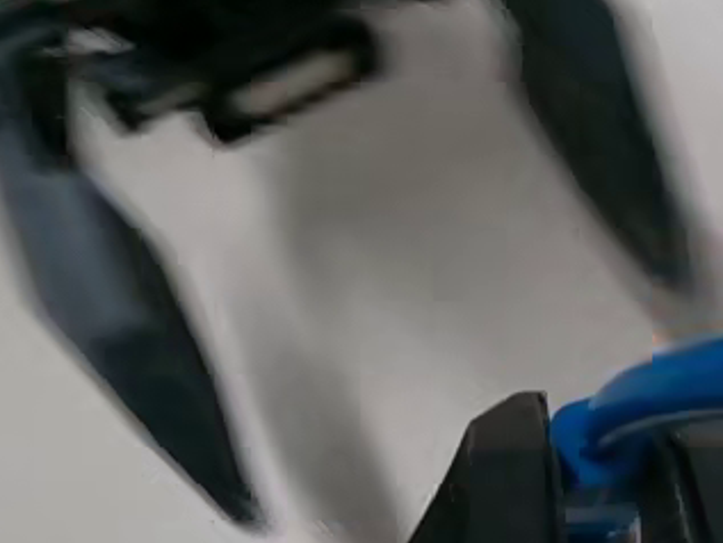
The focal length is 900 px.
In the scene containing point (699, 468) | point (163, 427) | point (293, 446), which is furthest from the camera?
point (293, 446)

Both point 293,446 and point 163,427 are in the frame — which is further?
point 293,446

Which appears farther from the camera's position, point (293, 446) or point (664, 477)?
point (293, 446)

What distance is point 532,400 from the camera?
8.5cm

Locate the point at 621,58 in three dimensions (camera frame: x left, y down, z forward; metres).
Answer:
(-0.039, -0.032, 0.135)

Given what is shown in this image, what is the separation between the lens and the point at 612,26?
13.7 cm

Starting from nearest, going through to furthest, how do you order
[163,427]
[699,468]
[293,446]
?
[699,468] → [163,427] → [293,446]

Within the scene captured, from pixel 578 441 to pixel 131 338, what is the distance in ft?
0.22

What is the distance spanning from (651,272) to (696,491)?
0.227 feet

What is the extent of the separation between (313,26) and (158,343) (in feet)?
0.21

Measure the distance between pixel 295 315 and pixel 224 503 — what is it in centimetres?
8.0

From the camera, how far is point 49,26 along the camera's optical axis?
0.15 m

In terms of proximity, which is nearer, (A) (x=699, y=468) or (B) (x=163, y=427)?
(A) (x=699, y=468)

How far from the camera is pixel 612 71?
0.14 metres

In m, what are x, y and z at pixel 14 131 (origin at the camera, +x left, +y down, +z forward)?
(0.050, -0.020, 0.141)

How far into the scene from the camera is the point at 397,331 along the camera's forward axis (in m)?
0.19

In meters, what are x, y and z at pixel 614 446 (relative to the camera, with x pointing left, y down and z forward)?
(-0.022, 0.015, 0.076)

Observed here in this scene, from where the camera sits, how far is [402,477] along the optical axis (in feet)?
0.57

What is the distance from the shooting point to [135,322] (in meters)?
0.12

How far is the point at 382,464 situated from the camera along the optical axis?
177 mm

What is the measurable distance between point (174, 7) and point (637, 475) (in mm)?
109

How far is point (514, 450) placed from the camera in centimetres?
7.6

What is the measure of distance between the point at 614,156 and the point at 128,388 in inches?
3.05
